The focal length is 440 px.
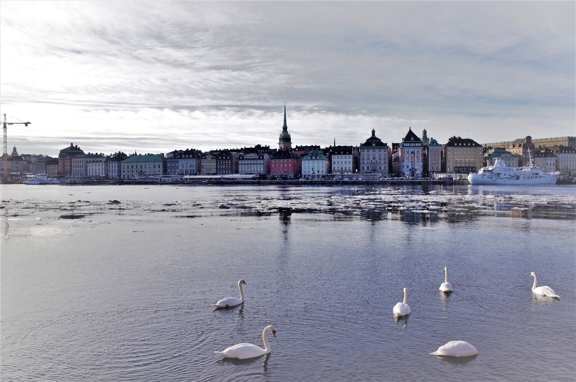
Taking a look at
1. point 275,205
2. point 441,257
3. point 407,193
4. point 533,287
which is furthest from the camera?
point 407,193

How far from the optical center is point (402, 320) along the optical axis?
1058 centimetres

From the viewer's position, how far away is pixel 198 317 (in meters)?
10.9

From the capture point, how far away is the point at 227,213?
37.8 meters

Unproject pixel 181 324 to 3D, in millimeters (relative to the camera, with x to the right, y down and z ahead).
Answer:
(-2490, 3130, 10398)

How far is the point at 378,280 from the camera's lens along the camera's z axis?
14.2 metres

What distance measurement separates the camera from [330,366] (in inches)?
328

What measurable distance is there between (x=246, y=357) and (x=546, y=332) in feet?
21.8

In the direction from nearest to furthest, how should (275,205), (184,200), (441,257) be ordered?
(441,257) < (275,205) < (184,200)

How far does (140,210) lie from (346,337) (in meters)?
35.1

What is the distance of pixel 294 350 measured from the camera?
29.7 ft

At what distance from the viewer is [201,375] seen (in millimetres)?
8023

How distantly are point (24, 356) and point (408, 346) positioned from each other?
7.72 m

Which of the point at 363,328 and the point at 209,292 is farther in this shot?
the point at 209,292

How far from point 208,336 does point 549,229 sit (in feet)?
77.9

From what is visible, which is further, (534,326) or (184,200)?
(184,200)

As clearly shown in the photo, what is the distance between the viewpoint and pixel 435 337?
961cm

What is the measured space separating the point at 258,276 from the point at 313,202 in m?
37.4

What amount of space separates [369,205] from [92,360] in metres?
38.9

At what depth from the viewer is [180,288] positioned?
13.5 m

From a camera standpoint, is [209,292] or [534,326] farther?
[209,292]

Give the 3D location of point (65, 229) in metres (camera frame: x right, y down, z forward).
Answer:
(-13.55, 2.35, 27.05)

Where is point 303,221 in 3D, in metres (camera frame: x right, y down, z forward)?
(1.09, 2.17, 31.06)
